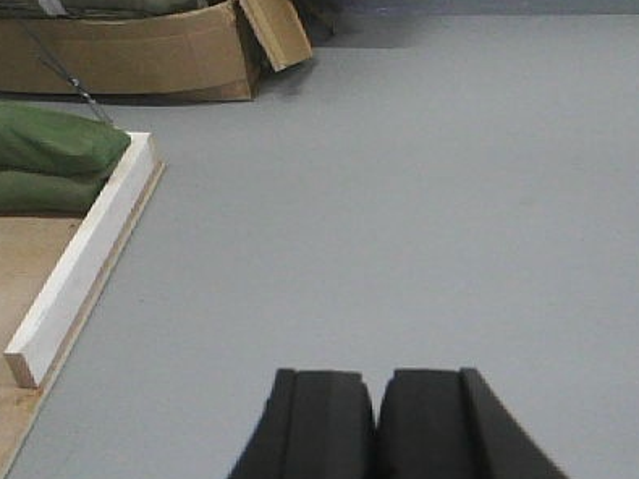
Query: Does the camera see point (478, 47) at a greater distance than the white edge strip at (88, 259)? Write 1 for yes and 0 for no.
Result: 1
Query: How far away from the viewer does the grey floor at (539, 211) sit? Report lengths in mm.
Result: 1659 millimeters
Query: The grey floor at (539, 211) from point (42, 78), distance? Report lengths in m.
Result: 1.324 meters
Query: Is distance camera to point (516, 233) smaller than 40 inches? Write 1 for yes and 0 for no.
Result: 0
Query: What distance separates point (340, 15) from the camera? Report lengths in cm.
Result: 252.9 centimeters
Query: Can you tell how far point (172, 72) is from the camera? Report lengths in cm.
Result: 204.2 centimeters
